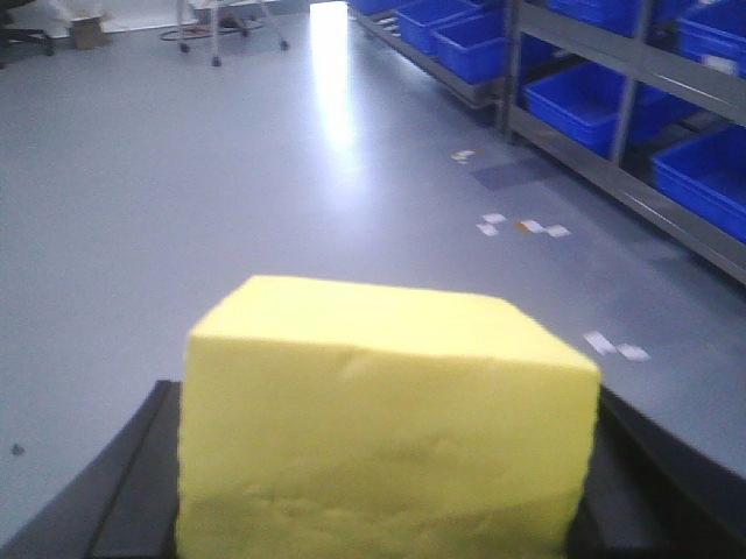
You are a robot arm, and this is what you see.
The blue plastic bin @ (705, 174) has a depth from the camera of 181.0 centimetres.
